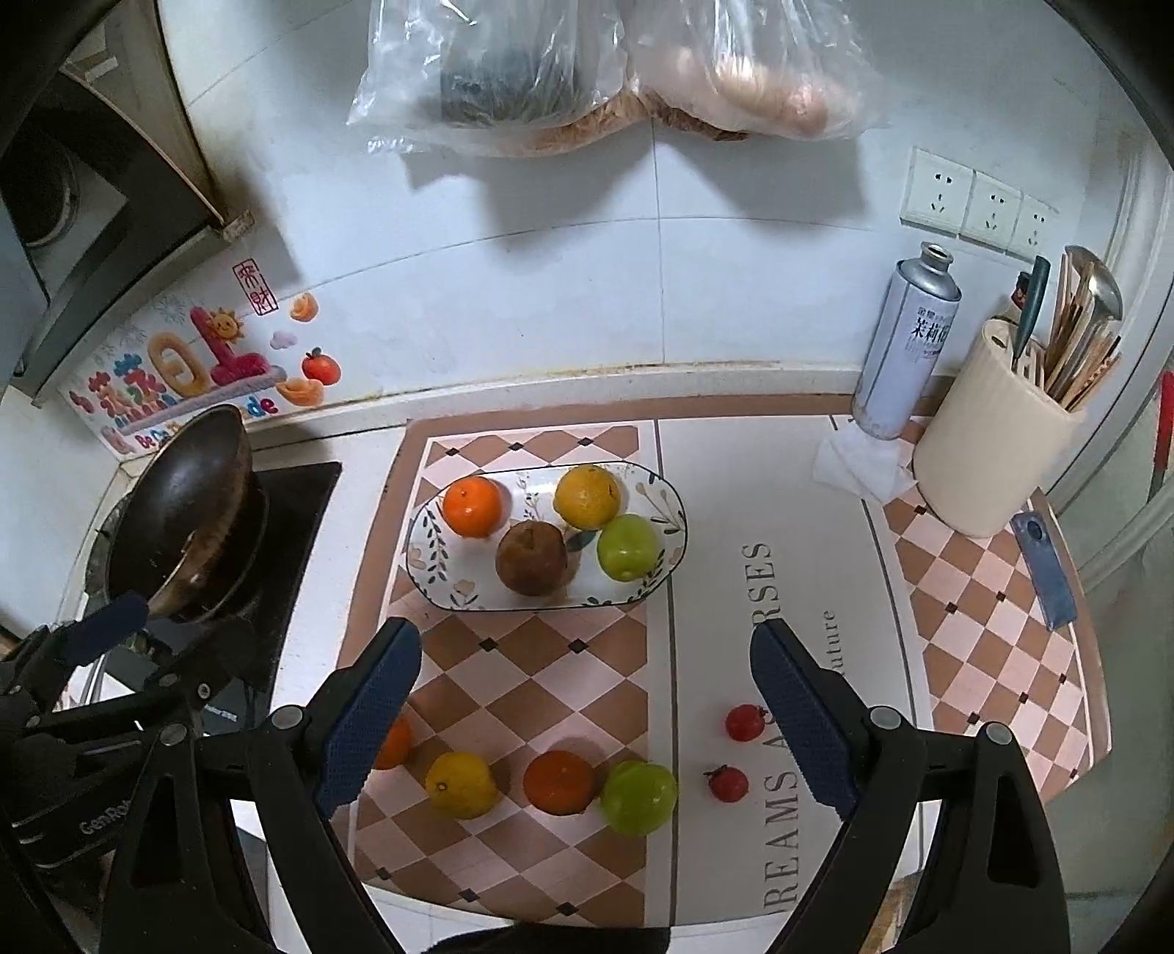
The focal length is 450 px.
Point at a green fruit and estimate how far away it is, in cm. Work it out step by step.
Pixel: (628, 547)
Edges: (596, 545), (664, 551)
Apparent span = √((664 − 596)² + (551 − 545)²) = 68 px
Actual span ≈ 5.9 cm
Depth = focal length × actual span ÷ apparent span = 450 × 5.9 ÷ 68 = 39.0 cm
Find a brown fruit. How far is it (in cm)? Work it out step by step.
Pixel: (531, 557)
Edges: (532, 520), (532, 596)
Apparent span = 596 − 520 = 76 px
Actual span ≈ 6.6 cm
Depth = focal length × actual span ÷ apparent span = 450 × 6.6 ÷ 76 = 39.1 cm
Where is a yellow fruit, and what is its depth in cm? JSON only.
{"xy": [461, 784], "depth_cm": 27.6}
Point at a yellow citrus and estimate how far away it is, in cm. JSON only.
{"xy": [587, 495], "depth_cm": 40.4}
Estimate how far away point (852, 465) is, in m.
0.44
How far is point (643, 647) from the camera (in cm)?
37.8
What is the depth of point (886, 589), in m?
0.37
